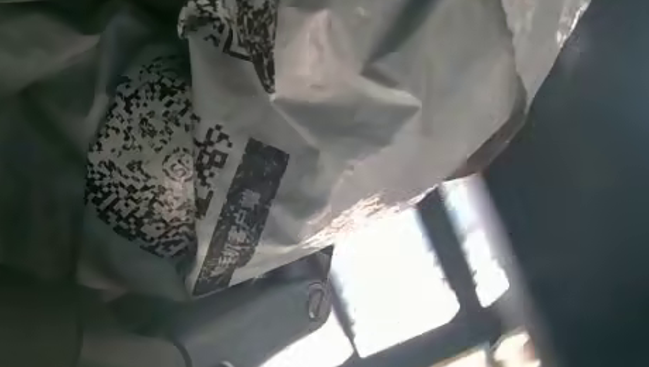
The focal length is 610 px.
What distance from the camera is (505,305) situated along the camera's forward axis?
315 mm

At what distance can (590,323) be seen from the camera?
0.321m

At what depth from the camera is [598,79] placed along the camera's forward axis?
303 mm

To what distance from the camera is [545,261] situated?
0.312 m

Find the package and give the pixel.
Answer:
(356,67)

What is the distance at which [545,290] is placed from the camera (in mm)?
316

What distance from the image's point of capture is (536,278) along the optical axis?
0.314 metres

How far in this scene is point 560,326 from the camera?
0.320 meters

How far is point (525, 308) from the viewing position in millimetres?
317
